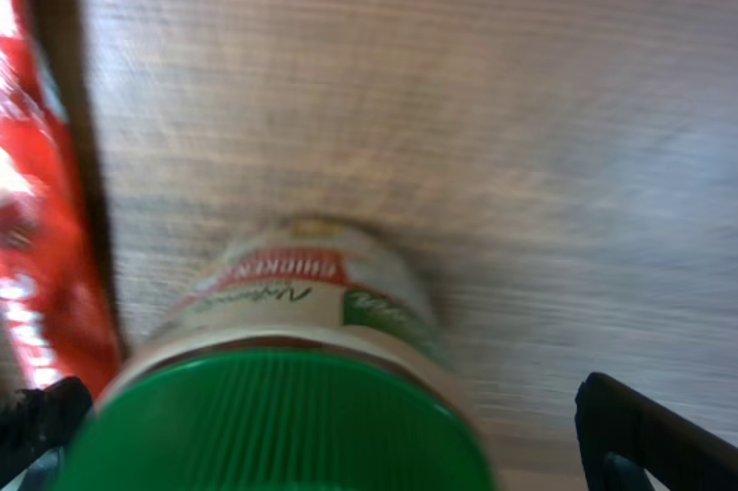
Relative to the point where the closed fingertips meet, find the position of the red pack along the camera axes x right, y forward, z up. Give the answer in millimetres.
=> (-75, 3, 58)
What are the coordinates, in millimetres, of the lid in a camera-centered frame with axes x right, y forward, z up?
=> (-12, 54, -21)
